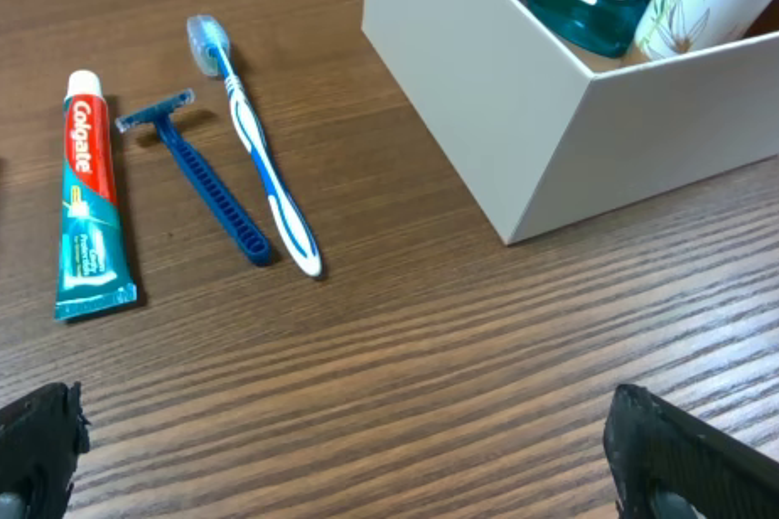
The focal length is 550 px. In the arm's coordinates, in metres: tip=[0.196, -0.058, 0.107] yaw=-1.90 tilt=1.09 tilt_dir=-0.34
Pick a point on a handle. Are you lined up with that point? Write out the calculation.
Handle: at (295, 233)
Going straight down, the gripper lands at: (333, 514)
Error right in the picture ≈ -0.020 m
Error up in the picture ≈ 0.114 m
Picture right, in the arm's axes = (cos(yaw), sin(yaw)) = (cos(-1.90), sin(-1.90)) = (-0.323, -0.946)
Picture up, in the arm's axes = (-sin(yaw), cos(yaw)) = (0.946, -0.323)
Move = error right × picture right + error up × picture up = -0.020 × (-0.323, -0.946) + 0.114 × (0.946, -0.323) = (0.114, -0.018) m
New position = tip + move = (0.196, -0.058) + (0.114, -0.018) = (0.310, -0.076) m
Length of the move = √(0.114² + (-0.018)²) = 0.115 m
Lined up (within 0.02 m)? 0.115 ≥ 0.02, so no
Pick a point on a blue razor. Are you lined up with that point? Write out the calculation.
Blue razor: at (231, 214)
Going straight down, the gripper lands at: (333, 514)
Error right in the picture ≈ -0.051 m
Error up in the picture ≈ 0.124 m
Picture right, in the arm's axes = (cos(yaw), sin(yaw)) = (cos(-1.90), sin(-1.90)) = (-0.323, -0.946)
Picture up, in the arm's axes = (-sin(yaw), cos(yaw)) = (0.946, -0.323)
Move = error right × picture right + error up × picture up = -0.051 × (-0.323, -0.946) + 0.124 × (0.946, -0.323) = (0.134, 0.008) m
New position = tip + move = (0.196, -0.058) + (0.134, 0.008) = (0.330, -0.050) m
Length of the move = √(0.134² + 0.008²) = 0.134 m
Lined up (within 0.02 m)? 0.134 ≥ 0.02, so no
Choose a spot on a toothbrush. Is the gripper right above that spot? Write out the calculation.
Toothbrush: at (208, 39)
Going straight down, the gripper lands at: (333, 514)
Error right in the picture ≈ -0.077 m
Error up in the picture ≈ 0.239 m
Picture right, in the arm's axes = (cos(yaw), sin(yaw)) = (cos(-1.90), sin(-1.90)) = (-0.323, -0.946)
Picture up, in the arm's axes = (-sin(yaw), cos(yaw)) = (0.946, -0.323)
Move = error right × picture right + error up × picture up = -0.077 × (-0.323, -0.946) + 0.239 × (0.946, -0.323) = (0.251, -0.004) m
New position = tip + move = (0.196, -0.058) + (0.251, -0.004) = (0.447, -0.062) m
Length of the move = √(0.251² + (-0.004)²) = 0.251 m
Lined up (within 0.02 m)? 0.251 ≥ 0.02, so no
